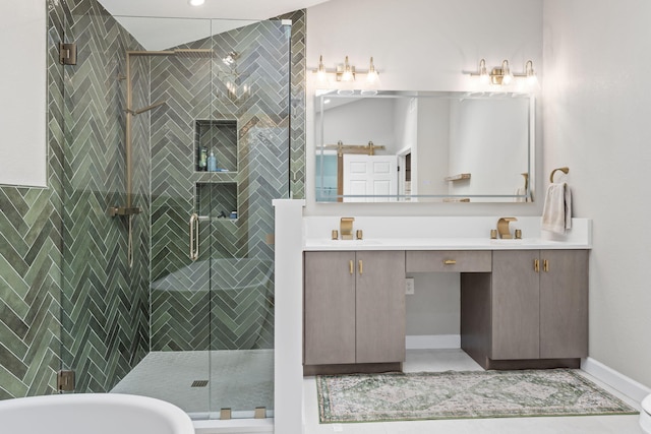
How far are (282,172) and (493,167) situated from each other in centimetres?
197

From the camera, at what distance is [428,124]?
10.9 ft

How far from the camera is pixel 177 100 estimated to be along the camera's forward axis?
207 centimetres

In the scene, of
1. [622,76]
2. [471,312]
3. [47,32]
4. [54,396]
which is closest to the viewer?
[54,396]

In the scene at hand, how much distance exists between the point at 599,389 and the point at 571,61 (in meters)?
2.18

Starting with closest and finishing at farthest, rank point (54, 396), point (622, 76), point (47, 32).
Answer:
point (54, 396)
point (47, 32)
point (622, 76)

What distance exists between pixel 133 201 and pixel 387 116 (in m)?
1.95

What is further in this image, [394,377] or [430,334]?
[430,334]

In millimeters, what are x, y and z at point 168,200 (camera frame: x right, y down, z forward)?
(-758, -78, 2098)

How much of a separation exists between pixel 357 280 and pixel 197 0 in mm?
2030

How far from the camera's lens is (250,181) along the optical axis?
6.81ft

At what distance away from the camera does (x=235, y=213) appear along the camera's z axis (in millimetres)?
2055

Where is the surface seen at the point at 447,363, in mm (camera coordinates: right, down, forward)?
(853, 1028, 3055)

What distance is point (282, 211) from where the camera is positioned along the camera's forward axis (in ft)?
6.39

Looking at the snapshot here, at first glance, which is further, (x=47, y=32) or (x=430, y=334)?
(x=430, y=334)

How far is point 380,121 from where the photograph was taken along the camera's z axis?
330cm

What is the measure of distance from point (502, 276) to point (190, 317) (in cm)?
197

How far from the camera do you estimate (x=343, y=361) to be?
2.78 metres

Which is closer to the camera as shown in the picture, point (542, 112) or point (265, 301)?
point (265, 301)

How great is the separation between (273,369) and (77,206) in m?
1.19

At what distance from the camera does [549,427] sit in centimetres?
216

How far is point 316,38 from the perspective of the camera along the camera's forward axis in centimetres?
326

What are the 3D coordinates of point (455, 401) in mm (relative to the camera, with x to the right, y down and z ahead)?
(724, 1034, 2430)
